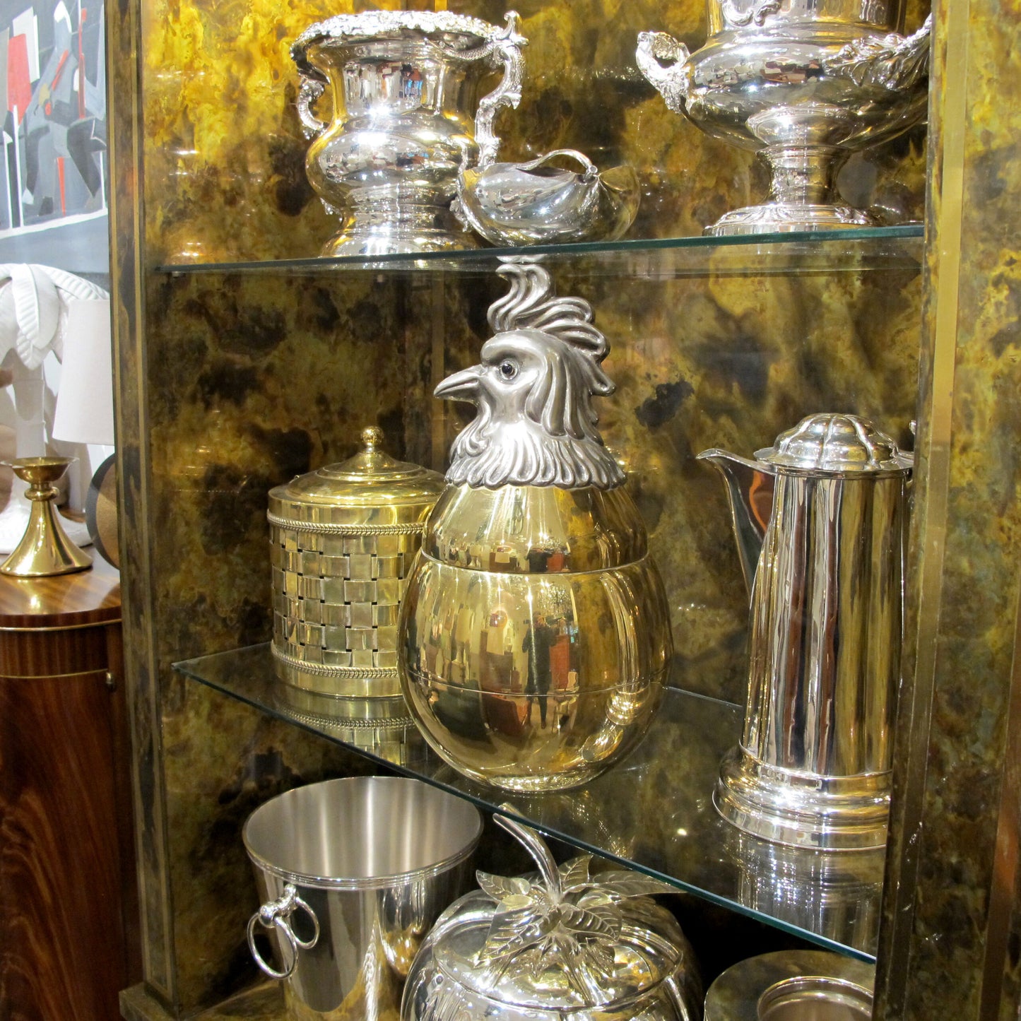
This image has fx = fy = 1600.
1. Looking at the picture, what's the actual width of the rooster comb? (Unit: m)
Around 0.039m across.
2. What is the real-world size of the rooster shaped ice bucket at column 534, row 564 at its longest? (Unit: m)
About 0.384m.
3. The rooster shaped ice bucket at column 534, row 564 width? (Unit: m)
I'd say 0.176m.
